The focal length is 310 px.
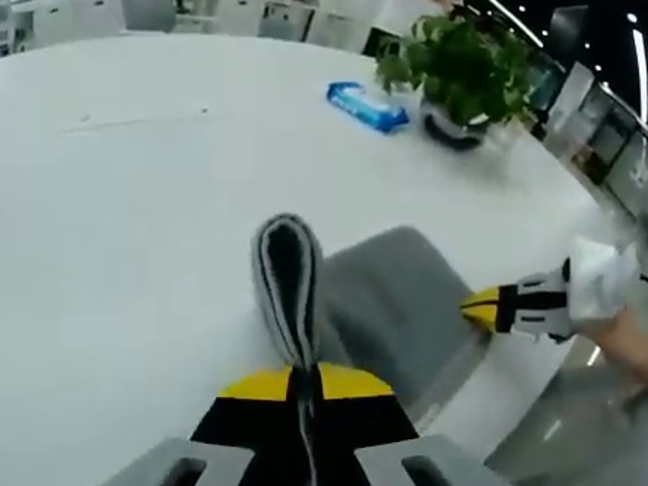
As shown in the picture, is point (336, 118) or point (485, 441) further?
point (336, 118)

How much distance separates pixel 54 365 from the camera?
0.158 metres

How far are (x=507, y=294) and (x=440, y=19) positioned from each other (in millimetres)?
674

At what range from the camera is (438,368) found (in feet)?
0.906

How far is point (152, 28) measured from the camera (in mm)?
1145

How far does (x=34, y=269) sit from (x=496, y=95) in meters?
0.783

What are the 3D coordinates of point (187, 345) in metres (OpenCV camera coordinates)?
(-0.106, 0.082, 0.219)

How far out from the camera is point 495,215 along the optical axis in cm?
54.0

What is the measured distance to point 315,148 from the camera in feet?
1.570

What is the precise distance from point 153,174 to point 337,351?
29.0cm

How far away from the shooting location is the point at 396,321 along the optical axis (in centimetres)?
29.6

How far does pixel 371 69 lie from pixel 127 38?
85.8cm

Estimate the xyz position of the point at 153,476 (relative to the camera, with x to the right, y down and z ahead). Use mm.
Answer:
(-34, 50, 44)

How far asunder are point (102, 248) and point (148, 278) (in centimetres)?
6.1

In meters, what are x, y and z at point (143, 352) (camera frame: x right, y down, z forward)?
(-0.138, 0.087, 0.200)

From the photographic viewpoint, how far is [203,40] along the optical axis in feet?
2.498

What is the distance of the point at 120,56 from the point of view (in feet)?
1.852

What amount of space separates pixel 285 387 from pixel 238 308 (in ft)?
0.577

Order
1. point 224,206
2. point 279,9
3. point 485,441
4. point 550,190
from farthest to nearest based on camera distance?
point 279,9, point 550,190, point 224,206, point 485,441

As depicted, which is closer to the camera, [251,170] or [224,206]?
[224,206]

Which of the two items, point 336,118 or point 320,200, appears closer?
point 320,200

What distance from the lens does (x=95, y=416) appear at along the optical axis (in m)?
0.151

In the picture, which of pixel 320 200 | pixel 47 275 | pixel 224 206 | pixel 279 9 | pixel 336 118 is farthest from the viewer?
pixel 279 9
